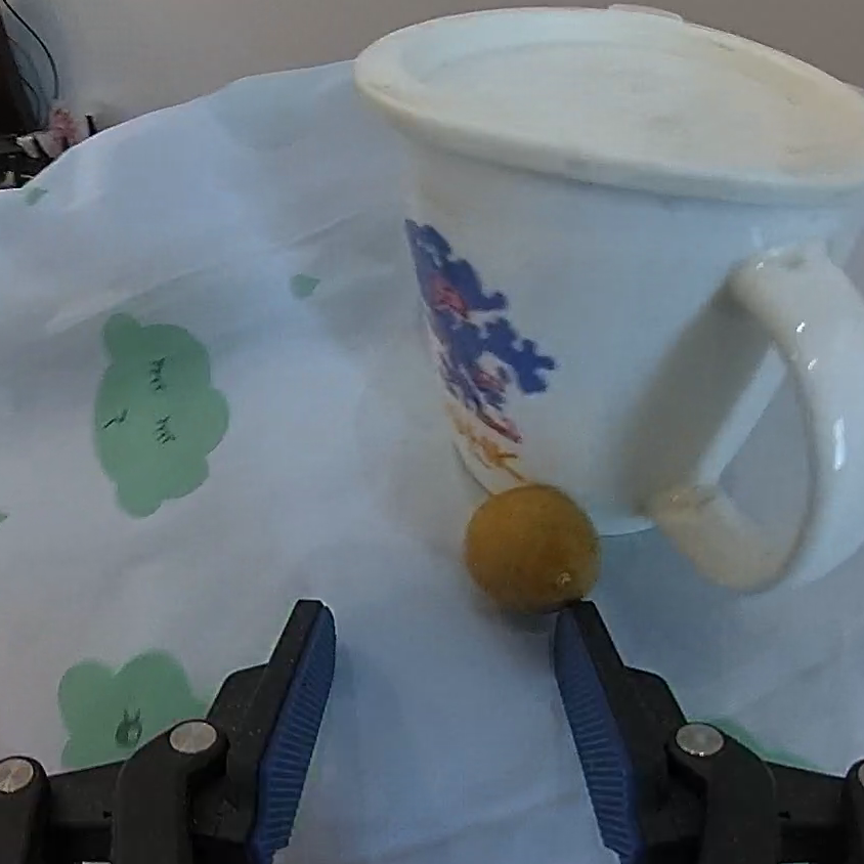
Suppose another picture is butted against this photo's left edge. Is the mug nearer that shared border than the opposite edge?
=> No
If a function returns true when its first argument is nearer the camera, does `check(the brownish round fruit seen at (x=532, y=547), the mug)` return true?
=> No
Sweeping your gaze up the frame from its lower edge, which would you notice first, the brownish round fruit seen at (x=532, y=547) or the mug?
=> The brownish round fruit
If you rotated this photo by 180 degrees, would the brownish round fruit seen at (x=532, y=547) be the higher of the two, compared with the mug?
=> Yes
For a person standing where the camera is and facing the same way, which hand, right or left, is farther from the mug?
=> Left
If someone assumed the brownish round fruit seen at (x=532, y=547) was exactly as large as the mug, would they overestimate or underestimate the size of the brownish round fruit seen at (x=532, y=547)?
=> Overestimate
